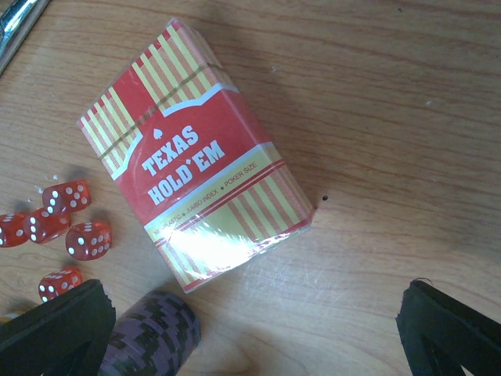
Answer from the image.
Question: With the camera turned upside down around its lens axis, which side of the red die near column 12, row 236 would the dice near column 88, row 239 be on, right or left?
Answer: Left

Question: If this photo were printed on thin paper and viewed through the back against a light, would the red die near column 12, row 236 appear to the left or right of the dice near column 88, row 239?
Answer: Right

